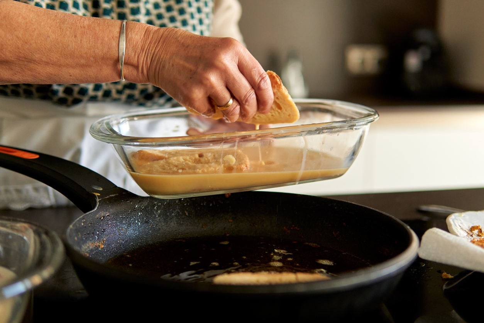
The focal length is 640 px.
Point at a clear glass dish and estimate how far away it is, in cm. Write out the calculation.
Pixel: (235, 149)
Endpoints: (97, 139), (363, 139)
Apparent size = 363 - 97 = 266 px
True size ≈ 25.5 cm
Depth = focal length × true size / apparent size = 640 × 25.5 / 266 = 61.4 cm
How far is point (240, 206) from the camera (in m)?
0.650
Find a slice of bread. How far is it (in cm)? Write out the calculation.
Pixel: (266, 278)
Endpoints: (213, 279), (329, 277)
Apparent size = √((329 - 213)² + (279 - 277)²) = 116 px
True size ≈ 8.9 cm
Depth = focal length × true size / apparent size = 640 × 8.9 / 116 = 49.1 cm
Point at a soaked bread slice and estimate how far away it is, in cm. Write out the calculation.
Pixel: (190, 161)
Endpoints: (131, 162), (249, 161)
Apparent size = √((249 - 131)² + (162 - 161)²) = 118 px
True size ≈ 11.0 cm
Depth = focal length × true size / apparent size = 640 × 11.0 / 118 = 59.7 cm
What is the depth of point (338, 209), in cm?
60.7
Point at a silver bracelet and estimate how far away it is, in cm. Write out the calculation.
Pixel: (122, 48)
Endpoints: (121, 80), (123, 20)
Apparent size = √((123 - 121)² + (80 - 20)²) = 60 px
True size ≈ 5.8 cm
Depth = focal length × true size / apparent size = 640 × 5.8 / 60 = 61.9 cm
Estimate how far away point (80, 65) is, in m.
0.628
